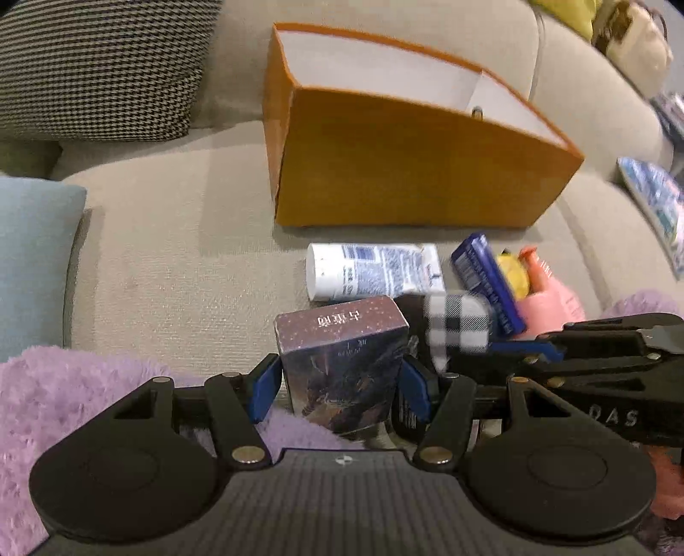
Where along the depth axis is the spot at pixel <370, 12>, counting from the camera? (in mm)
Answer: 276
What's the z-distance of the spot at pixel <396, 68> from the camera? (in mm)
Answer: 323
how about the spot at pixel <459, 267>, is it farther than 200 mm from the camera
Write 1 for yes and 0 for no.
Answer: 1
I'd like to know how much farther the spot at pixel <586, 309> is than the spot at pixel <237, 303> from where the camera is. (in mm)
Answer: 93
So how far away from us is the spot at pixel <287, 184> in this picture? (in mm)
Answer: 191
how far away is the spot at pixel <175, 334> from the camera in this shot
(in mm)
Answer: 191
